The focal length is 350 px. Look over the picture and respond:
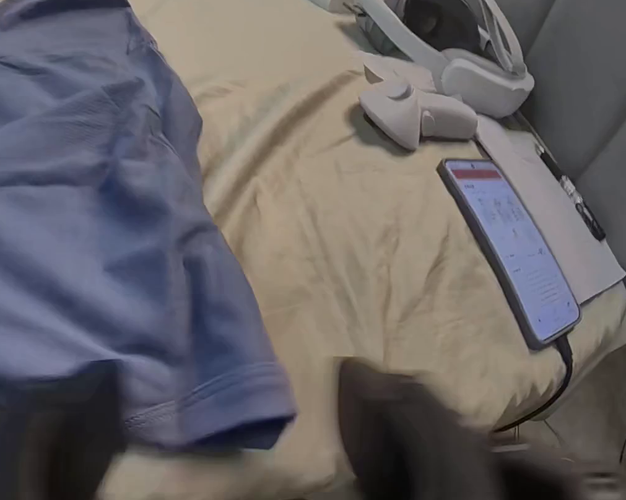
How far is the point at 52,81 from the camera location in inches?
7.26

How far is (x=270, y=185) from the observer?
0.203m

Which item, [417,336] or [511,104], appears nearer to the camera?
[417,336]

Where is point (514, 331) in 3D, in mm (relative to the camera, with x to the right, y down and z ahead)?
(135, 54, 210)

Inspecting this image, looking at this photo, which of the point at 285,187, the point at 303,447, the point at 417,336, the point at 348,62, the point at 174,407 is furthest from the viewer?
the point at 348,62

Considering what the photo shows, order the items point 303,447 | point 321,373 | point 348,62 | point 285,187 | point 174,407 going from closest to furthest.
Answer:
point 174,407
point 303,447
point 321,373
point 285,187
point 348,62

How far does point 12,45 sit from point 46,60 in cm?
7.0

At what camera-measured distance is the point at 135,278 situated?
125 millimetres

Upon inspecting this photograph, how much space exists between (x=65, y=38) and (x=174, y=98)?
0.171 meters

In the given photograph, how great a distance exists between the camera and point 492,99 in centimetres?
33.6

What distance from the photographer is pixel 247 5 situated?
0.377 m

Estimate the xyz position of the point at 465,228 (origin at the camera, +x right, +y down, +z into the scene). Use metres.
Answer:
(0.114, -0.014, 0.249)

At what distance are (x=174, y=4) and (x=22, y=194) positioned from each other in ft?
1.115

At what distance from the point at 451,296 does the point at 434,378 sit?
0.180 ft

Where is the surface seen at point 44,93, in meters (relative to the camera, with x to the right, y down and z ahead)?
(-0.182, -0.109, 0.177)

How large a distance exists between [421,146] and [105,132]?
249mm

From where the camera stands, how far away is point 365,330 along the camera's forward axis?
0.172 metres

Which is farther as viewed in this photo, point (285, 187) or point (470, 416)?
point (285, 187)

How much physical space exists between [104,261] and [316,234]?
0.111 meters

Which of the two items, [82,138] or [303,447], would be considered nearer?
[303,447]

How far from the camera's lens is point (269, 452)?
0.410 ft

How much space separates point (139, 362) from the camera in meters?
0.112

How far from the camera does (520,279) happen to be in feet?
0.756
